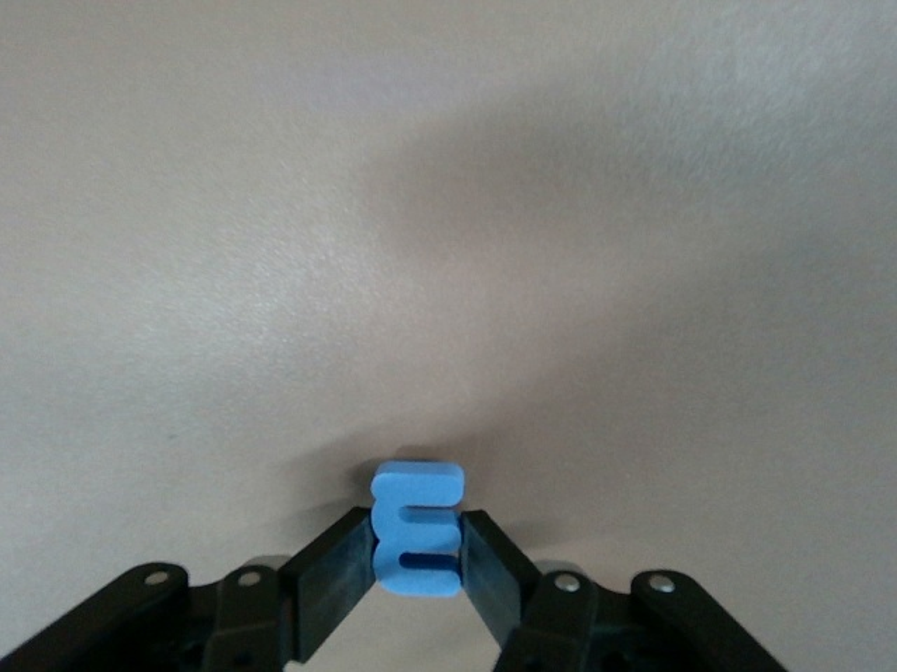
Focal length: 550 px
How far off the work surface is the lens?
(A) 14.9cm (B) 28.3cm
A
